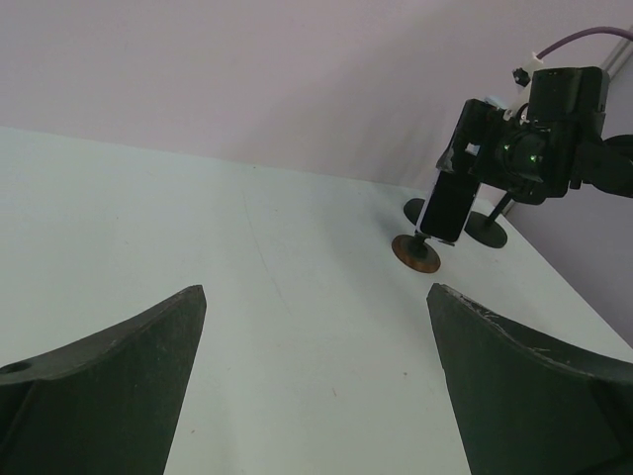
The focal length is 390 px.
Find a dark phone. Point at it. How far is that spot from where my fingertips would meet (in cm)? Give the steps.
Where the fingertips would meet: at (315, 286), depth ≈ 14.9 cm
Dark phone: at (445, 213), depth ≈ 59.1 cm
Ahead = object depth − fingertip depth = 59.1 − 14.9 = 44.2 cm
Right of the fingertips ≈ 19.4 cm
Down from the fingertips ≈ -6.0 cm
Total distance = √(ahead² + right² + down²) = √(44.2² + 19.4² + (-6.0)²) = 48.6 cm
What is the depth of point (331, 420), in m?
0.394
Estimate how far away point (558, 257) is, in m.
0.918
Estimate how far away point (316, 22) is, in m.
0.604
